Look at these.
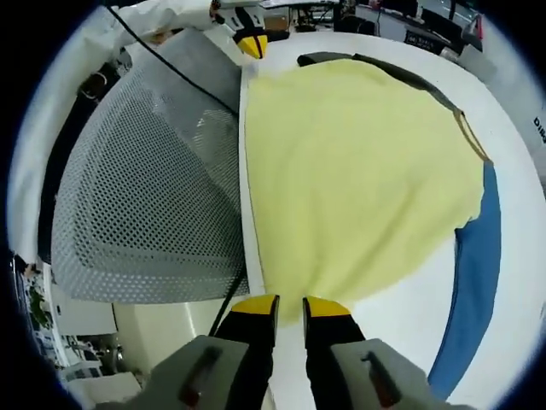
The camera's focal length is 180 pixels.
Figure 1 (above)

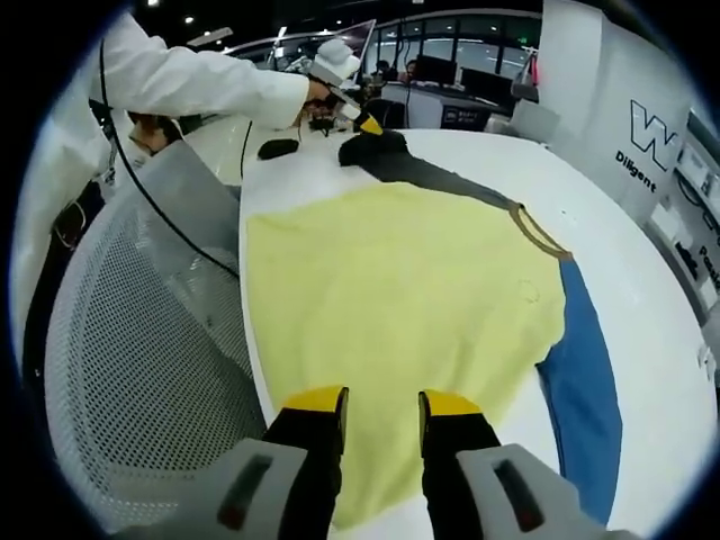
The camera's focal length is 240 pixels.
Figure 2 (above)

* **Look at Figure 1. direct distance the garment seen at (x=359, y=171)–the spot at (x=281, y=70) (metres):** 0.256
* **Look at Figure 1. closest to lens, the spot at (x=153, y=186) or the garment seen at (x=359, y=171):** spot at (x=153, y=186)
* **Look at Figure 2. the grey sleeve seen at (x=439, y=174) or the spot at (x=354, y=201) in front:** spot at (x=354, y=201)
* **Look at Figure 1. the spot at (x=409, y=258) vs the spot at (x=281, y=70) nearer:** spot at (x=409, y=258)
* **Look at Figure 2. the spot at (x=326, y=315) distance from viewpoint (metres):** 0.214
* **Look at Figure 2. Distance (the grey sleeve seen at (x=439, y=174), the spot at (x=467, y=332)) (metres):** 0.318
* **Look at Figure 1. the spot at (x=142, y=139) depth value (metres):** 0.115
